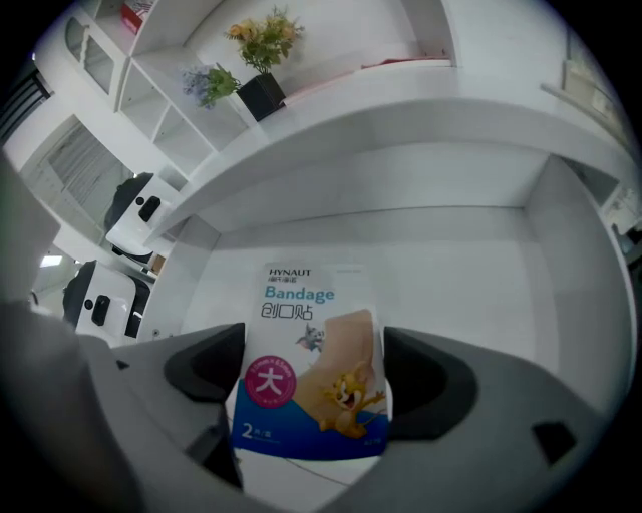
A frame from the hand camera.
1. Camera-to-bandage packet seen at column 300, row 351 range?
approx. 8.5 centimeters
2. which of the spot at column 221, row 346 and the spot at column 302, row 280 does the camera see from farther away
the spot at column 302, row 280
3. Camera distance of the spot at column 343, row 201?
approx. 18.2 centimeters
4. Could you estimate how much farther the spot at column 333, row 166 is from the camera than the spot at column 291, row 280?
approx. 3.4 centimeters
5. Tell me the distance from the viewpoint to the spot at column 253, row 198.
approx. 20.9 centimeters
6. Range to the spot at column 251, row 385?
approx. 7.2 centimeters
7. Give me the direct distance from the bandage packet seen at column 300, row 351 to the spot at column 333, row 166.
approx. 16.6 centimeters
